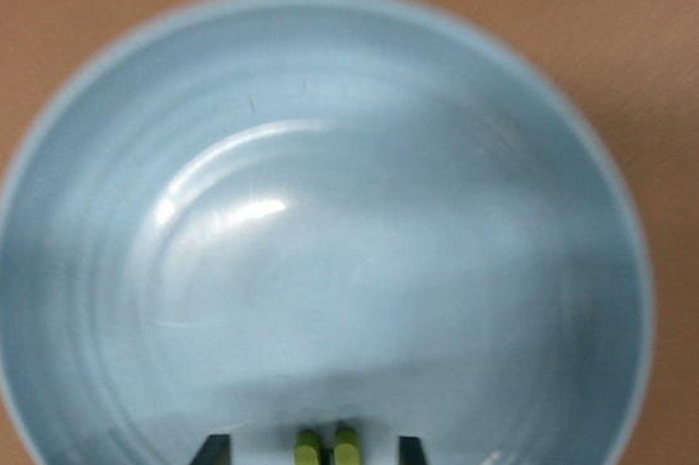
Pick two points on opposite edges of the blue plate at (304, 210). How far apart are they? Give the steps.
Real size ≈ 19.5 cm
Opposite edges: (5, 401), (617, 174)
Apparent size = √((617 - 5)² + (401 - 174)²) = 653 px
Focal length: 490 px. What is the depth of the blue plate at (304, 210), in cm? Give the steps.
Distance from the camera = focal length · real size / apparent size = 490 · 19.5 / 653 = 14.6 cm
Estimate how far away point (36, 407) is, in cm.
16.4
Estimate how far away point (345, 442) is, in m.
0.172
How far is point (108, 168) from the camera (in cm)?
15.3
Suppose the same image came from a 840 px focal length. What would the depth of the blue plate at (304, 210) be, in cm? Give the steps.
Distance from the camera = focal length · real size / apparent size = 840 · 19.5 / 653 = 25.1 cm
